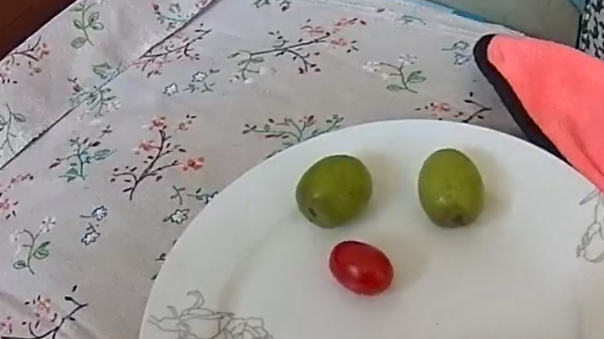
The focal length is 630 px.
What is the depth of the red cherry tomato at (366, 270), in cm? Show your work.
True size ≈ 2.7 cm
Edge pixels: (329, 258), (392, 279)
Size in pixels = √((392 - 329)² + (279 - 258)²) = 66 px
Distance = focal length × true size / size in pixels = 630 × 2.7 / 66 = 25.8 cm
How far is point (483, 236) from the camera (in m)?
0.263
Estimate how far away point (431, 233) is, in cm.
26.9
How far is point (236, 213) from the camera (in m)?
0.288
